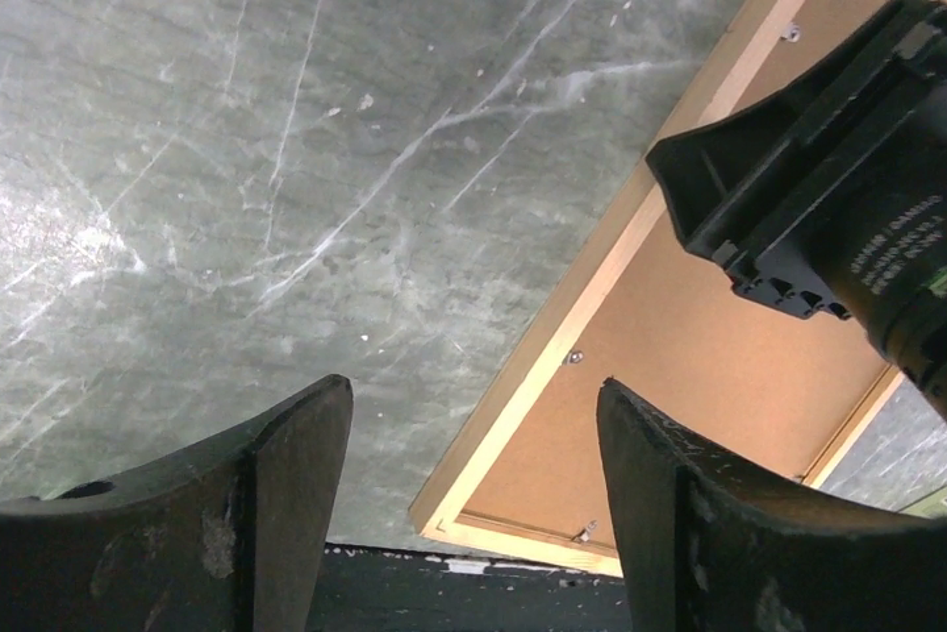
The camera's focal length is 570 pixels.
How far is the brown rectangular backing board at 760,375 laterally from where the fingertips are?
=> 7.4 inches to the right
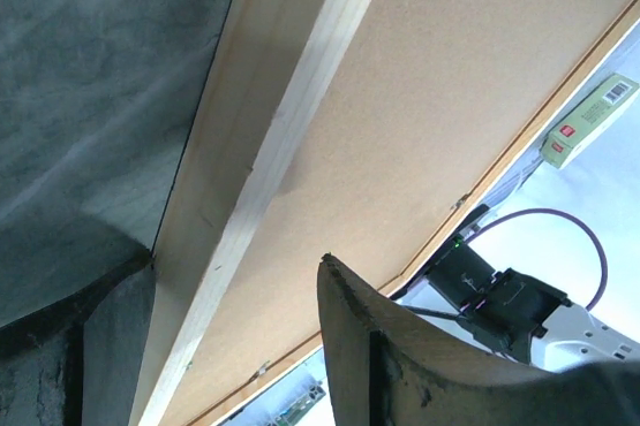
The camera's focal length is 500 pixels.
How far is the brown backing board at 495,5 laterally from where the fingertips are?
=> 3.5 inches to the right
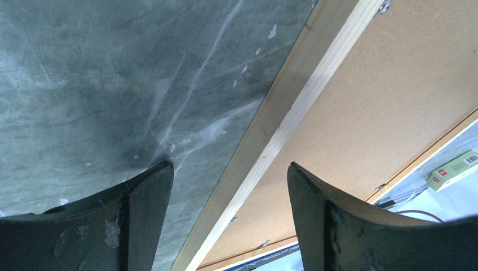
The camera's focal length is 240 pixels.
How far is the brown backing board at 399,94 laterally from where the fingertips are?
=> 5.3 inches to the right
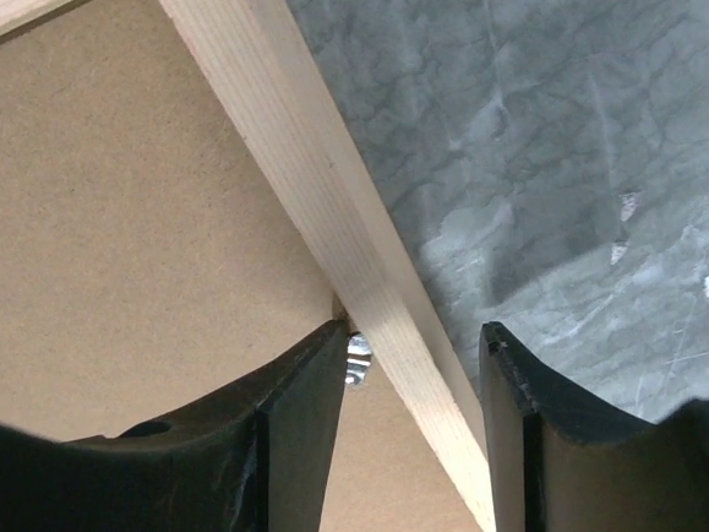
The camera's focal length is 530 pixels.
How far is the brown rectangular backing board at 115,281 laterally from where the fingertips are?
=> 3.2 inches to the left
